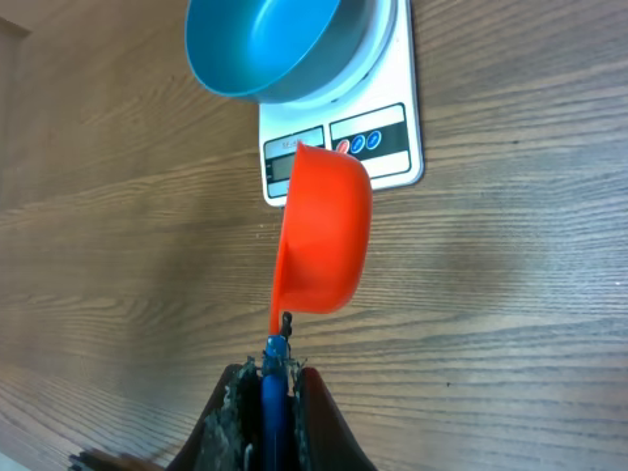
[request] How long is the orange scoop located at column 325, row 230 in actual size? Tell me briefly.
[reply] around 5.8 cm
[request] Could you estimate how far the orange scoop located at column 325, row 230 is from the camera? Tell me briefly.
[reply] Close to 14.1 cm.
